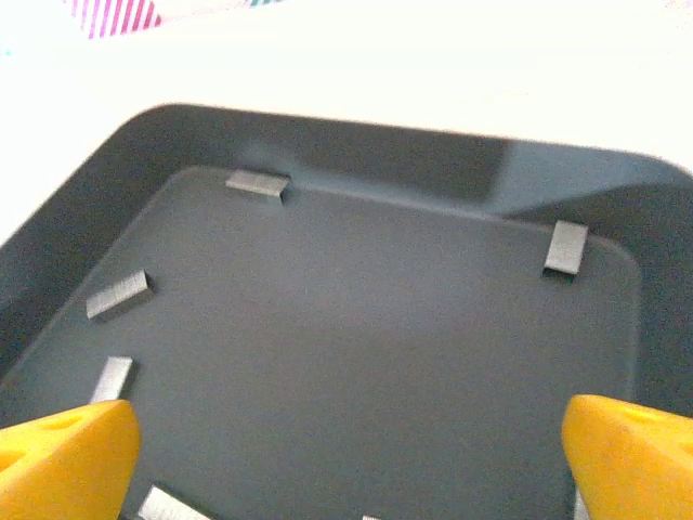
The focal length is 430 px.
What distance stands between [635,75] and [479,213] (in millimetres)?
134

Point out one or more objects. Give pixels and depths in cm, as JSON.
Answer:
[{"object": "dark grey tray", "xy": [326, 142], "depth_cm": 21.4}, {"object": "staples", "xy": [117, 296], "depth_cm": 20.7}]

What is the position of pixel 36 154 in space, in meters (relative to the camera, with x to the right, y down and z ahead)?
(-0.226, -0.079, 0.311)

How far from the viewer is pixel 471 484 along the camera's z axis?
0.138m

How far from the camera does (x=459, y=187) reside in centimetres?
20.1

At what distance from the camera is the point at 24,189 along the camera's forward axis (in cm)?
28.8

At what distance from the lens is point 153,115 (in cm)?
23.7

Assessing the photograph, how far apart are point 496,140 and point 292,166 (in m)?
0.110

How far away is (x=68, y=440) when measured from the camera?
0.239 ft

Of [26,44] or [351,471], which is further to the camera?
[26,44]

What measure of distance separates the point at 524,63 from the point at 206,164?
206mm

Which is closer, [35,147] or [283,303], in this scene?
[283,303]

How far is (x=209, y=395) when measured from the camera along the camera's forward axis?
0.571 feet

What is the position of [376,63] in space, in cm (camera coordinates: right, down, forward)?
(2.4, -13.7, 29.4)

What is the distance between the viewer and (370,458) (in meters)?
0.148

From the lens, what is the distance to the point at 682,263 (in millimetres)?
147

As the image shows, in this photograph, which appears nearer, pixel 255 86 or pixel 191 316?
pixel 191 316
